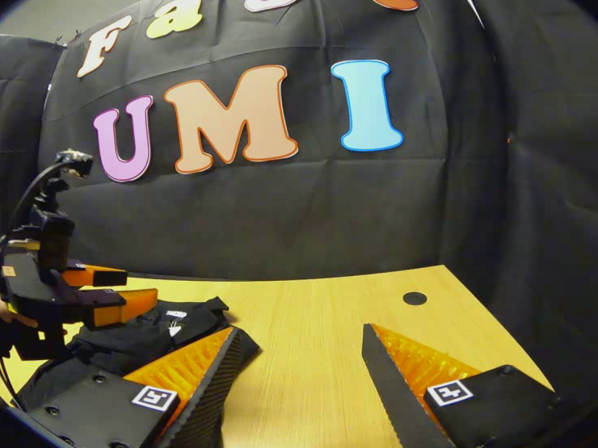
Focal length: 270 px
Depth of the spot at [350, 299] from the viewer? About 51.5 cm.
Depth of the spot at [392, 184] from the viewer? About 65.3 cm.
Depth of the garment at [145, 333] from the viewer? About 40.9 cm.
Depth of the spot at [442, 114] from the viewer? About 59.0 cm.
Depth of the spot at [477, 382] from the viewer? About 6.0 cm.
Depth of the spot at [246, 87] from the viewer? About 61.8 cm.
